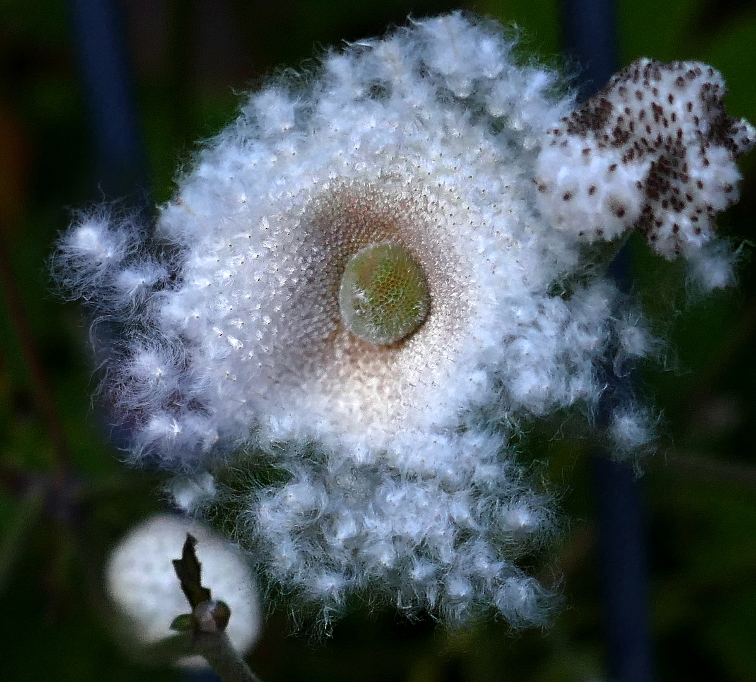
Operator: I'm curious how wide the blurred white seed head at (x=163, y=590) is.
Robot: Around 1.1 centimetres
Operator: How wide must the gripper open to fit around the fuzzy white down at (x=343, y=394)?
Robot: Around 3.9 centimetres
Operator: The green center disc at (x=383, y=294) is how far from the fuzzy white down at (x=343, y=394)?
Robot: Around 0.7 centimetres
Operator: Estimate how far from the lens the fuzzy white down at (x=343, y=394) is.
Robot: Around 8.5 centimetres
